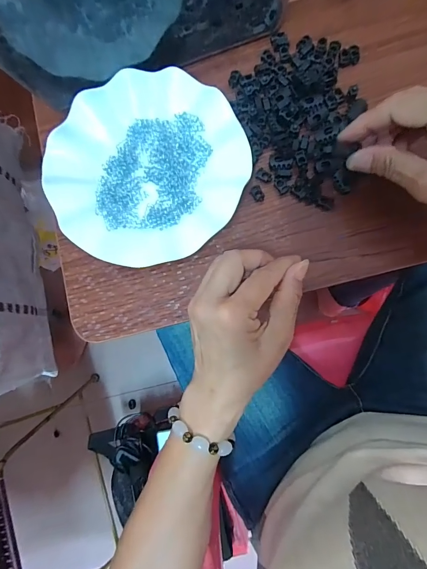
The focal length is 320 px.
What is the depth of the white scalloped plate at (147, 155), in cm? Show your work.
Endpoints: (42, 166), (253, 166)
Physical size ~ 19.8 cm
Apparent size = 253 - 42 = 211 px
Distance = focal length * physical size / apparent size = 320 * 19.8 / 211 = 30.0 cm
